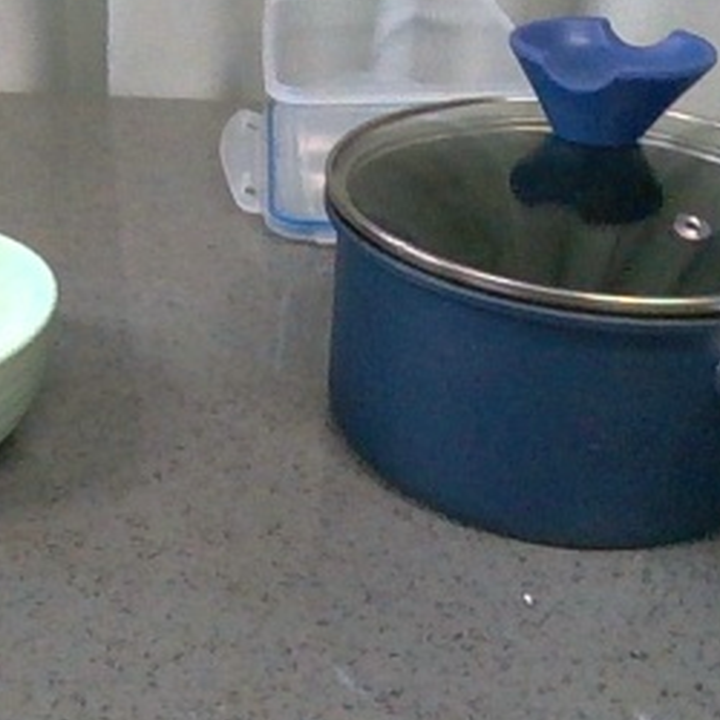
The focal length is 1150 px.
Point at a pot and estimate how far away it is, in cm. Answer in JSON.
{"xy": [583, 318], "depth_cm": 30.1}
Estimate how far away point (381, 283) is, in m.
0.34
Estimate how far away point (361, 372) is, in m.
0.37
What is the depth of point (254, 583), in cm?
33.6
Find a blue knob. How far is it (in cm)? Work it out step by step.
Position in the image: (606, 87)
Endpoints: (531, 82), (692, 82)
Apparent size = 692 - 531 = 161 px
Physical size ~ 4.5 cm
Depth = focal length * physical size / apparent size = 1150 * 4.5 / 161 = 32.1 cm
